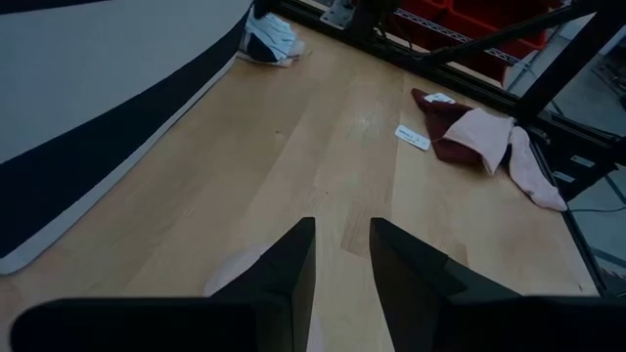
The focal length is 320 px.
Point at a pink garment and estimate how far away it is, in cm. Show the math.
Position in the image: (485, 132)
Edge pixels: (462, 116), (558, 191)
Span in the image = √((558 - 462)² + (191 - 116)²) = 122 px
Actual span ≈ 17.3 cm
Distance from the camera = focal length · actual span / span in the image = 320 · 17.3 / 122 = 45.4 cm
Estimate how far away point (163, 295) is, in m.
0.202
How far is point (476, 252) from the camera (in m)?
0.319
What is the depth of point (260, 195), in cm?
28.5
